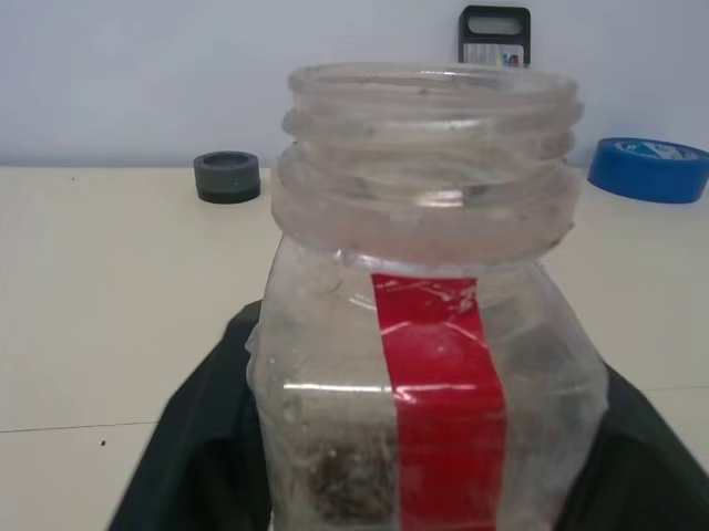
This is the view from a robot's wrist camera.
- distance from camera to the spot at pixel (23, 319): 25.1 centimetres
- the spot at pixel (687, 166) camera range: 45.0 centimetres
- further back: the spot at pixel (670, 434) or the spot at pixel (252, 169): The spot at pixel (252, 169)
